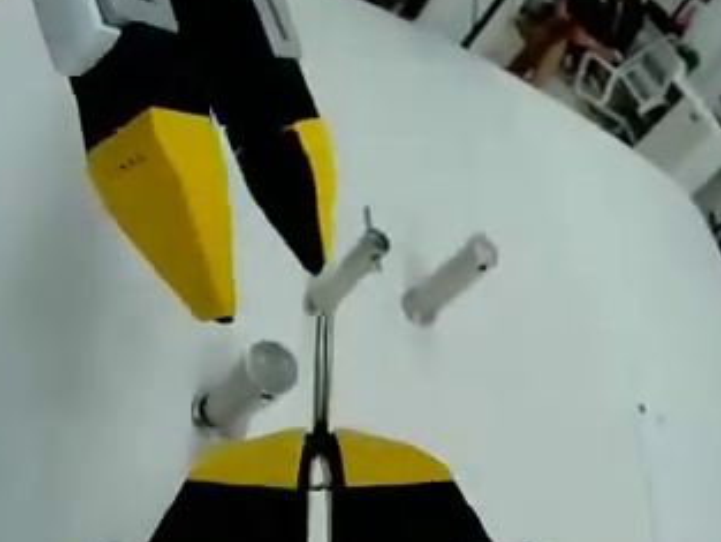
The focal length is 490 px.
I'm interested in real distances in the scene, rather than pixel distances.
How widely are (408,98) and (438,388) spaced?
11.09 inches

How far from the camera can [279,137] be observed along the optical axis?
136mm

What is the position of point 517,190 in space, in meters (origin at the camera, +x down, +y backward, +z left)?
(-0.073, -0.444, -0.151)

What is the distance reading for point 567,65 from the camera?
2104 millimetres

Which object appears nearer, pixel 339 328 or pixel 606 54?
pixel 339 328

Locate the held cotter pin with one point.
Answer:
(316, 390)

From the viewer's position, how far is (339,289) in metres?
0.238

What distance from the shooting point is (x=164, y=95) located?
3.68 inches

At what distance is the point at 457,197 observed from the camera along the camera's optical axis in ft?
1.261

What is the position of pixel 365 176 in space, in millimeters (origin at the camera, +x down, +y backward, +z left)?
(-66, -340, -4)

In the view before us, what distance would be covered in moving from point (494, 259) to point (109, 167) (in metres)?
0.203

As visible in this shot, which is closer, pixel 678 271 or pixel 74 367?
pixel 74 367

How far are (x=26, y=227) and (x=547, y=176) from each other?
484 mm

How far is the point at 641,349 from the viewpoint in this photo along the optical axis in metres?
0.421

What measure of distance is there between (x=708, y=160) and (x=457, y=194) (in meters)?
3.349

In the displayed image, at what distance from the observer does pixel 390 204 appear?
338 mm

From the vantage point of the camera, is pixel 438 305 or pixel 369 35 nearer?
pixel 438 305

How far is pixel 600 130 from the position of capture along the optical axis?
72.7 cm
